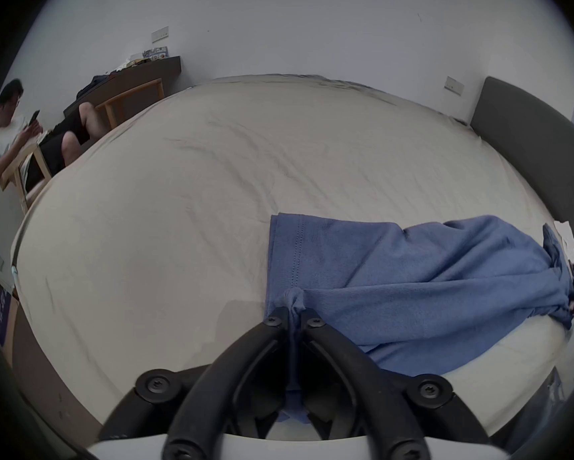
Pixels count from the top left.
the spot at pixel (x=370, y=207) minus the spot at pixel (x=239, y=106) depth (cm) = -23
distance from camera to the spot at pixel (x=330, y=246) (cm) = 15
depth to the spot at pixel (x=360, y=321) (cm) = 11
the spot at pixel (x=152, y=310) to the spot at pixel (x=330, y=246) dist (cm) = 15
